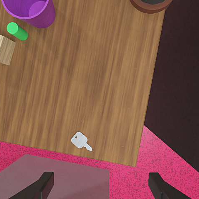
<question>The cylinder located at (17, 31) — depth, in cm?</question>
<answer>35.2 cm, roughly.</answer>
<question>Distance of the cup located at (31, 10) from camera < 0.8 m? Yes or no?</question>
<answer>yes</answer>
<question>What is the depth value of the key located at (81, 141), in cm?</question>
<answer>Depth: 39.2 cm.</answer>
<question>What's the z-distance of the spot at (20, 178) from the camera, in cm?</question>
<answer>Around 95.7 cm.</answer>
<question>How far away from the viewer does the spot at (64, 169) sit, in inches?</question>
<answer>I'd estimate 45.8 in.</answer>
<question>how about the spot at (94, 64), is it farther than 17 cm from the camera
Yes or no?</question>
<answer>yes</answer>
